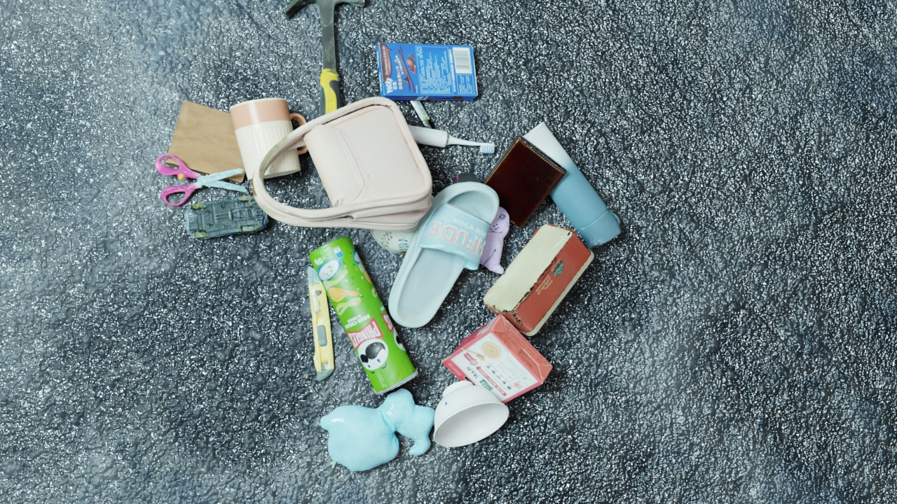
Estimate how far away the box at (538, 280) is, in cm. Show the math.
Edge pixels: (574, 230), (505, 317)
Real size across the line of sight ≈ 17.0 cm
Apparent size = √((574 - 505)² + (317 - 230)²) = 111 px
Focal length ≈ 640 px
Distance = focal length · real size / apparent size = 640 · 17.0 / 111 = 98.0 cm
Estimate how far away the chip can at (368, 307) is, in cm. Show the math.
Edge pixels: (327, 242), (399, 386)
Real size across the line of sight ≈ 24.0 cm
Apparent size = √((399 - 327)² + (386 - 242)²) = 161 px
Distance = focal length · real size / apparent size = 640 · 24.0 / 161 = 95.4 cm
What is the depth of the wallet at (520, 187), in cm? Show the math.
Edge pixels: (556, 161), (510, 219)
Real size across the line of sight ≈ 11.6 cm
Apparent size = √((556 - 510)² + (219 - 161)²) = 74 px
Distance = focal length · real size / apparent size = 640 · 11.6 / 74 = 100.3 cm
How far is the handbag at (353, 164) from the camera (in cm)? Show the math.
Edge pixels: (251, 180), (432, 180)
Real size across the line of sight ≈ 25.2 cm
Apparent size = 432 - 251 = 181 px
Distance = focal length · real size / apparent size = 640 · 25.2 / 181 = 89.1 cm
